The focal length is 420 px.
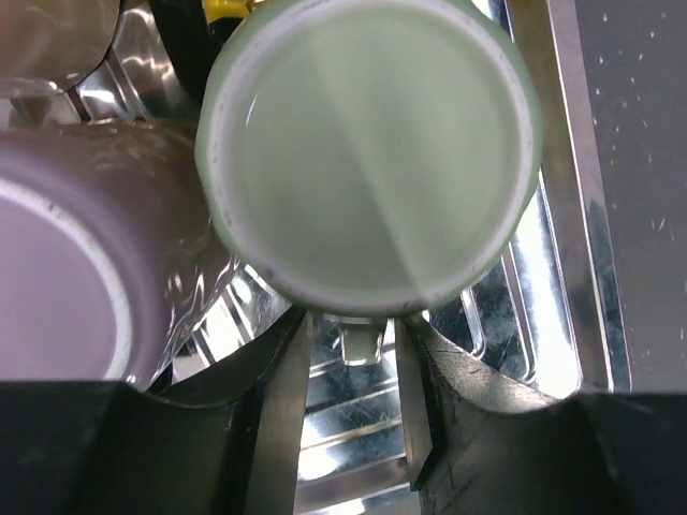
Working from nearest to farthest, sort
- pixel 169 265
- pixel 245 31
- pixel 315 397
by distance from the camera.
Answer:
pixel 245 31, pixel 169 265, pixel 315 397

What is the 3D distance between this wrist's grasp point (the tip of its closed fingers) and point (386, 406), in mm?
92

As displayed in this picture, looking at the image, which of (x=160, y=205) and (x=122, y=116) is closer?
(x=160, y=205)

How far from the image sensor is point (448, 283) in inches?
3.91

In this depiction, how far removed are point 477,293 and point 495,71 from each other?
130 millimetres

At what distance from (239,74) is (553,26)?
134 millimetres

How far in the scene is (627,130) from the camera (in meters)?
0.177

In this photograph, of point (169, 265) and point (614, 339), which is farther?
point (614, 339)

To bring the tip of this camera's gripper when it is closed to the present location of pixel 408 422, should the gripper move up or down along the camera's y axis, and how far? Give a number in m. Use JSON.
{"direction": "down", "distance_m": 0.026}

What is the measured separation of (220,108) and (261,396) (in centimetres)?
5.8

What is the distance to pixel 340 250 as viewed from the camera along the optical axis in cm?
9.7

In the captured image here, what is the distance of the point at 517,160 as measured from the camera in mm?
91

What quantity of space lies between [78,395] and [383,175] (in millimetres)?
72

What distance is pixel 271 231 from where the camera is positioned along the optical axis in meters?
0.095

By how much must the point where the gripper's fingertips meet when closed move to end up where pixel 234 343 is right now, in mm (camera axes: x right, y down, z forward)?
(-57, 23, 56)

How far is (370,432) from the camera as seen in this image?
22.4 cm

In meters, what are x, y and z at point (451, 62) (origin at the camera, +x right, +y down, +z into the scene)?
(0.021, -0.040, 0.085)

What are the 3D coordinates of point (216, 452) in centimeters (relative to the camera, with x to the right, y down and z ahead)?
(-1.7, 2.5, 5.4)

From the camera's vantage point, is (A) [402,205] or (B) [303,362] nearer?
(A) [402,205]

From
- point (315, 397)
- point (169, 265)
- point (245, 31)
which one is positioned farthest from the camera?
point (315, 397)

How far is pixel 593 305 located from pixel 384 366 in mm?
104

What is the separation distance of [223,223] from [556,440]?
0.077 meters

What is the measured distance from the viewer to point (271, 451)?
83 mm

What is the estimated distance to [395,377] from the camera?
0.213 metres

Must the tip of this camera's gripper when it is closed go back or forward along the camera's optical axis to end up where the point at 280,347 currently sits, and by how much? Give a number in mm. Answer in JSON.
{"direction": "back", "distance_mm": 49}

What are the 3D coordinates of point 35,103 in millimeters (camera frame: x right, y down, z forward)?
(-125, -62, 166)

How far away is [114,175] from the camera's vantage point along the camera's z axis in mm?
107
